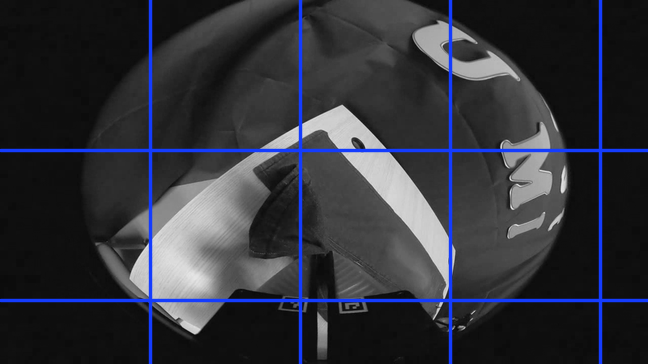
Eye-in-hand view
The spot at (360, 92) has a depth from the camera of 517 mm.
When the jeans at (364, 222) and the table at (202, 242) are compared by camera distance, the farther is the jeans.
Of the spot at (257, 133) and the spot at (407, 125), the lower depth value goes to the spot at (407, 125).
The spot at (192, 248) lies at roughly 149 mm from the camera.
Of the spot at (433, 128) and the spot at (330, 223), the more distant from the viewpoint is the spot at (433, 128).
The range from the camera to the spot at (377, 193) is 448 mm.
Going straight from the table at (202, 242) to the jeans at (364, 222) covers 329 mm.
